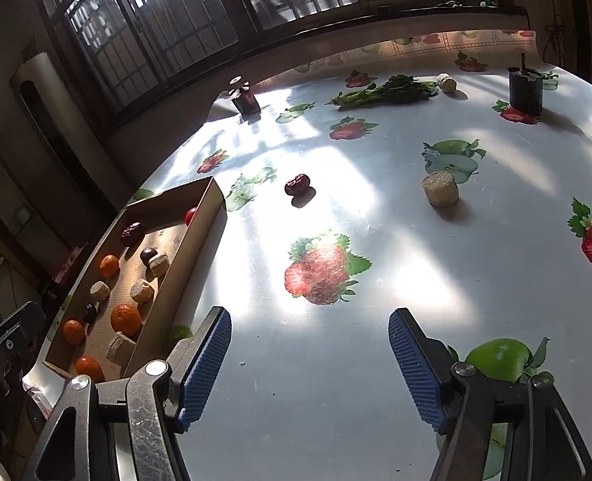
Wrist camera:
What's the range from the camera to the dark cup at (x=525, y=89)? 26.2 cm.
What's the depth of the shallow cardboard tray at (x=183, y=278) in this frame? 28.3 cm.
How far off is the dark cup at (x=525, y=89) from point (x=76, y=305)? 71.4 cm.
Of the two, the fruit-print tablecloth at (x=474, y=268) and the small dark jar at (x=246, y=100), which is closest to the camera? The fruit-print tablecloth.
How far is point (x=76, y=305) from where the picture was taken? 31.2 cm.
